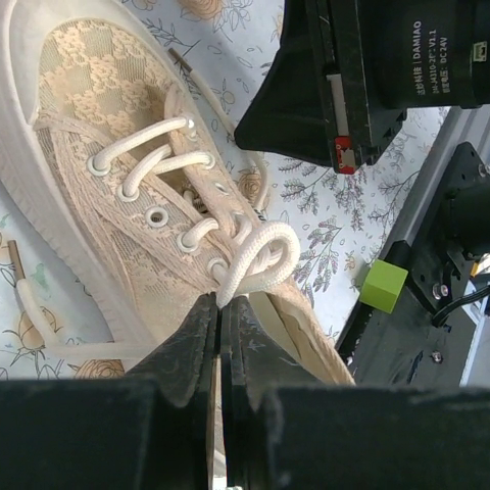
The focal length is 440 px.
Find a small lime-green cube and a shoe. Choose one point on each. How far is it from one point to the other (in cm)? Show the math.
Small lime-green cube: at (384, 280), depth ≈ 31.8 cm
Shoe: at (95, 135), depth ≈ 17.4 cm
Gap in the image plane ≈ 17.8 cm
Depth gap = 31.8 - 17.4 = 14.4 cm
Distance = √(gap in the image plane² + depth gap²) = √(17.8² + 14.4²) = 22.9 cm
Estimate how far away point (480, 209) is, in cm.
37.0
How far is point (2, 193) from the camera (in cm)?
20.0
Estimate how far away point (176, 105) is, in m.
0.202
